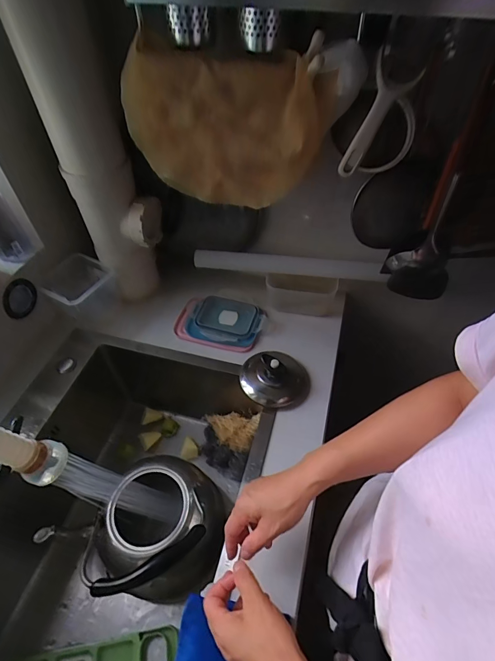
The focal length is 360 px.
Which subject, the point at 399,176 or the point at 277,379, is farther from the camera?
the point at 277,379

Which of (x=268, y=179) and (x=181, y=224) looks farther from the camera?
(x=181, y=224)

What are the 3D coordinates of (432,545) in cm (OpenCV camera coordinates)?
(13.0, 15.0, 25.1)

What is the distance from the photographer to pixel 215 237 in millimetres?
765

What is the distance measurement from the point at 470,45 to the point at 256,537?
1.931ft

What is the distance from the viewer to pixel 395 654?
0.292m

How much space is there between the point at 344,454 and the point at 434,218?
1.268 feet

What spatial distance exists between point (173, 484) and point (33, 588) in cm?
30.7

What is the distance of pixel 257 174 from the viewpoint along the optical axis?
51.1 centimetres

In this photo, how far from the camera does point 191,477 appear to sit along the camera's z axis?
0.627 metres

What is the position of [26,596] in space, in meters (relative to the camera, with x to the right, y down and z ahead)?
(-0.380, 0.456, 0.613)

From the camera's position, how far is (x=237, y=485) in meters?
0.751

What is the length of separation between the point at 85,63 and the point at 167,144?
165mm

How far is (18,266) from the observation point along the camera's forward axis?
0.676 meters

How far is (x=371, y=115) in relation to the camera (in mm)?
429

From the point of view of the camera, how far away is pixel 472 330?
307 mm

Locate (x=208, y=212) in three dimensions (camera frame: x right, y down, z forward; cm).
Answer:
(-7.7, -23.1, 70.0)

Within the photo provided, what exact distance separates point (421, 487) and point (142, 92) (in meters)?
0.550

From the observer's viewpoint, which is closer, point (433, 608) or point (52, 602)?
point (433, 608)

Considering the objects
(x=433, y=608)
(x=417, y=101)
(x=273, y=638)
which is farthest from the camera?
(x=417, y=101)

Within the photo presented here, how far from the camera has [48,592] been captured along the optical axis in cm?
62.2

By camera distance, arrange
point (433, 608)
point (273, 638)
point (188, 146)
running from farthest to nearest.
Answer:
point (188, 146), point (273, 638), point (433, 608)

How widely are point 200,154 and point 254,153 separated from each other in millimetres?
77
